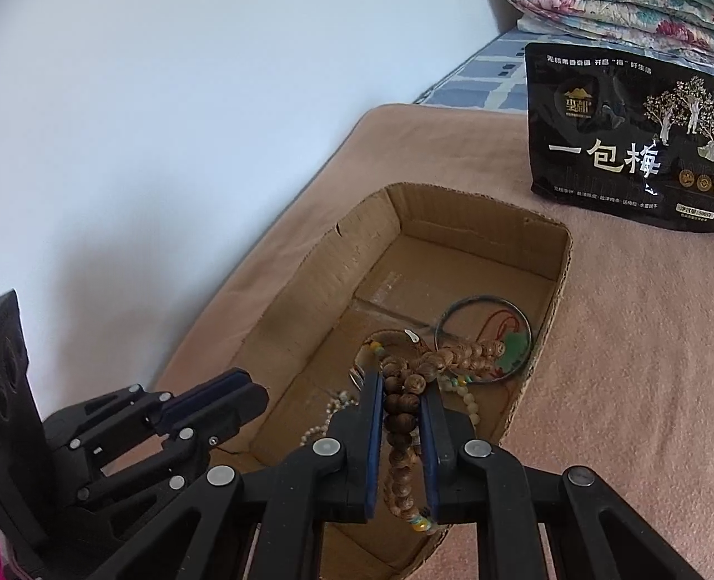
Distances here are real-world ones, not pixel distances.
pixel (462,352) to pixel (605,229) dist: 23.0 centimetres
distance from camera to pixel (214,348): 32.9 centimetres
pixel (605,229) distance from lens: 24.4 centimetres
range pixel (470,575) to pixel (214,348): 30.3 centimetres
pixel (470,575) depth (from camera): 14.4 centimetres
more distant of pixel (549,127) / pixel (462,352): pixel (549,127)
